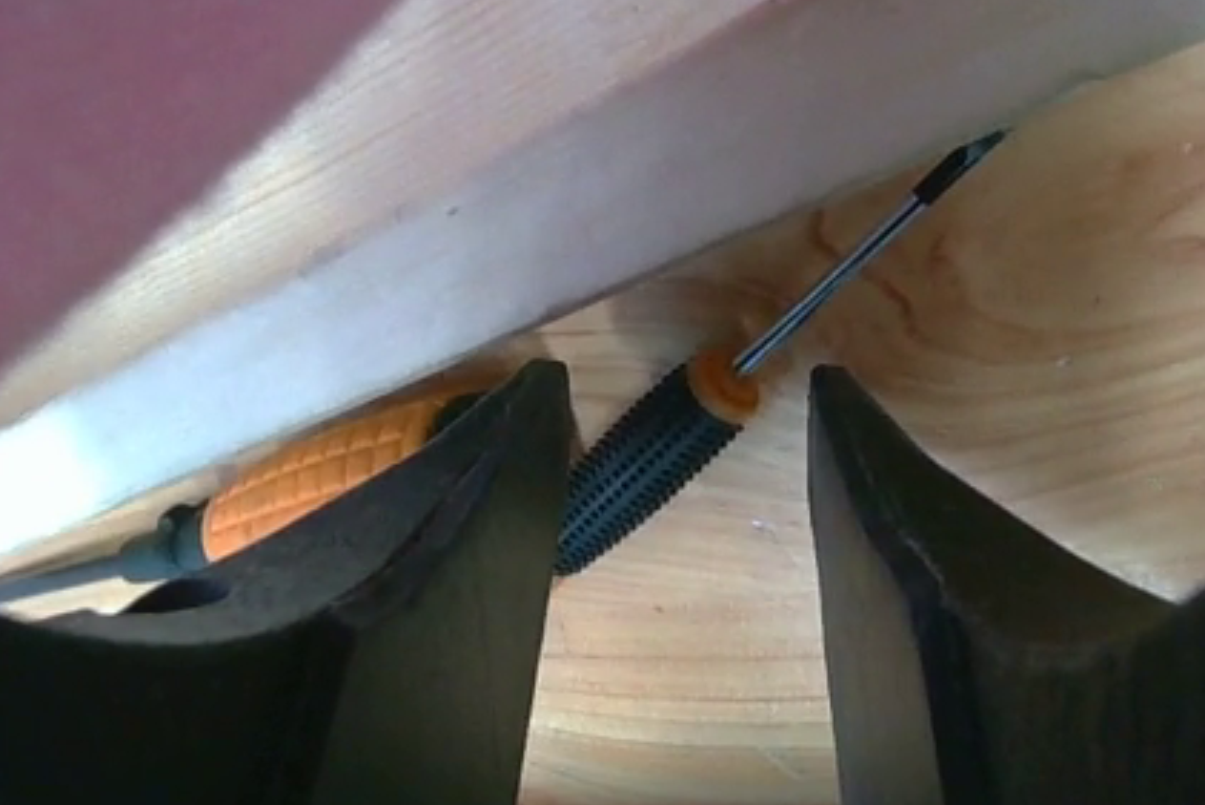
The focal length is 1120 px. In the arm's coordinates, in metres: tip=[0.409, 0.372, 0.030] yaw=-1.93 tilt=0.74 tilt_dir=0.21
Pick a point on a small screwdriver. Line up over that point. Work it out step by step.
Small screwdriver: at (668, 436)
Spot straight below the gripper: (687, 394)
Error right in the picture ≈ -0.003 m
Error up in the picture ≈ -0.006 m
Picture right, in the arm's axes = (cos(yaw), sin(yaw)) = (cos(-1.93), sin(-1.93)) = (-0.352, -0.936)
Picture up, in the arm's axes = (-sin(yaw), cos(yaw)) = (0.936, -0.352)
Move = error right * picture right + error up * picture up = -0.003 * (-0.352, -0.936) + (-0.006) * (0.936, -0.352) = (-0.005, 0.005) m
Target = tip + move = (0.409, 0.372) + (-0.005, 0.005) = (0.404, 0.377) m
Length of the move = sqrt((-0.005)^2 + 0.005^2) = 0.007 m
Lined up before the move (within 0.02 m)? 0.007 < 0.02, so yes
